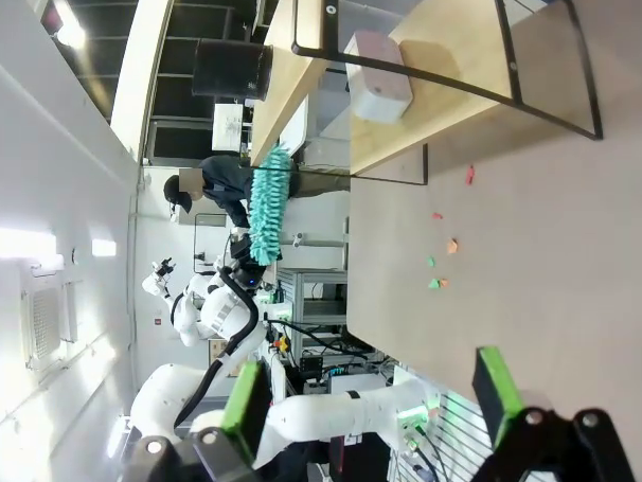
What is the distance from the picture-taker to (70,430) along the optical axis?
8.919 ft

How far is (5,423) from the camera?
1641 millimetres

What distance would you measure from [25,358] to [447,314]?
2.827 meters

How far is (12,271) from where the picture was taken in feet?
6.502

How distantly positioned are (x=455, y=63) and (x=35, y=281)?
308.1 centimetres

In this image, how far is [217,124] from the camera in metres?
5.345

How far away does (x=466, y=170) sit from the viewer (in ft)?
1.976

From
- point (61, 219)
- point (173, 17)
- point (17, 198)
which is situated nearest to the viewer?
point (17, 198)

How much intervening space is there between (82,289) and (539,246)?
4049 millimetres

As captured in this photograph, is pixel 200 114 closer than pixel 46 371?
No

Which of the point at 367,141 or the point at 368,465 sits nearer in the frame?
the point at 367,141

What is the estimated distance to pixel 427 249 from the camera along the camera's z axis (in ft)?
2.343

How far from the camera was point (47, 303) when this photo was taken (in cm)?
254.2

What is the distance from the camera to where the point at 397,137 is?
0.505 metres

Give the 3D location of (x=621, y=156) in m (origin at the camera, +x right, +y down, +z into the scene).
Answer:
(0.330, -0.096, 0.325)

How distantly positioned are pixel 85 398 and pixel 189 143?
4027 mm

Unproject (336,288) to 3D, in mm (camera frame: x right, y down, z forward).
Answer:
(118, 365, 2940)

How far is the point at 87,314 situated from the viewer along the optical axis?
3.508 meters

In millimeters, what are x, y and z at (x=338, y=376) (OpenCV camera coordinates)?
(112, 862, 2349)

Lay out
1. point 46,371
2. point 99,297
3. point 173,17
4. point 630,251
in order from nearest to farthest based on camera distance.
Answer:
point 630,251 → point 46,371 → point 99,297 → point 173,17

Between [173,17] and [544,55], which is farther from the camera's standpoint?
[173,17]

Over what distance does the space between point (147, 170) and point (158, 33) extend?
86.50 inches

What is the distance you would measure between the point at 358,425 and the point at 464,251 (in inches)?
19.62
